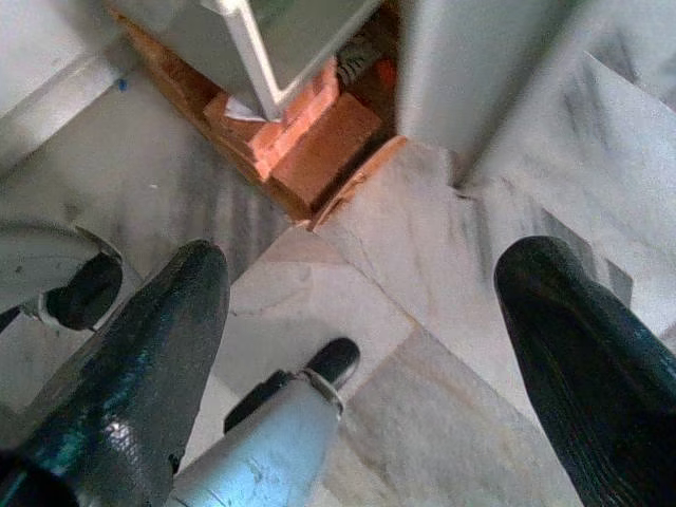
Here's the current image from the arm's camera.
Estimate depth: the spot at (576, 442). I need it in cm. 7.2 cm
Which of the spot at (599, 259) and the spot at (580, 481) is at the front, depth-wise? The spot at (580, 481)
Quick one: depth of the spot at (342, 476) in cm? 68.1 cm
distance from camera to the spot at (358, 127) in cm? 72.2 cm
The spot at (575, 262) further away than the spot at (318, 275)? No
